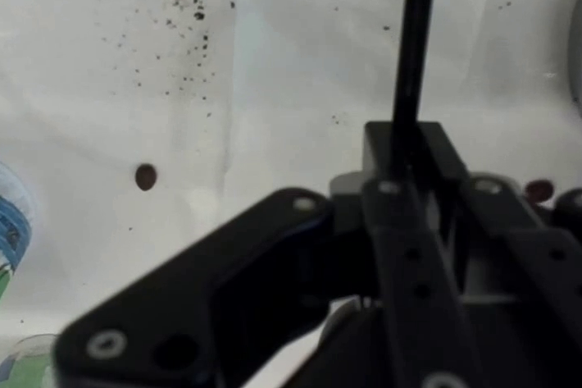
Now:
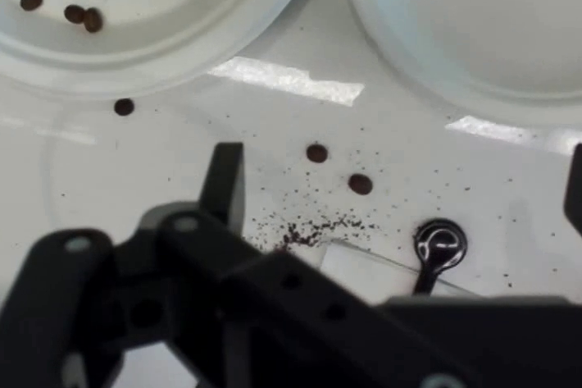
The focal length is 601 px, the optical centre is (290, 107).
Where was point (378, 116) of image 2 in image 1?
out of view
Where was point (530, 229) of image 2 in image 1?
out of view
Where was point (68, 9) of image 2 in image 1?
out of view
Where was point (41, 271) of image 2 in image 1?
on the gripper
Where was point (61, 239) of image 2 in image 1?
on the gripper
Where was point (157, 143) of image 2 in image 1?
out of view
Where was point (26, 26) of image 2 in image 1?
out of view
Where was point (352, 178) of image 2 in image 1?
out of view
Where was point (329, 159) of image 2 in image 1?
out of view
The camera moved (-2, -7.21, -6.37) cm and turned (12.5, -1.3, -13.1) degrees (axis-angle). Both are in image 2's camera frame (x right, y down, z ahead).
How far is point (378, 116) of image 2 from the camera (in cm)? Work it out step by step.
Same point in image 1: out of view, so can't triangulate
Estimated depth ≈ 24.8 cm
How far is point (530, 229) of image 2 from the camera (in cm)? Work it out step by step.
Same point in image 1: out of view, so can't triangulate
Estimated depth ≈ 24.7 cm
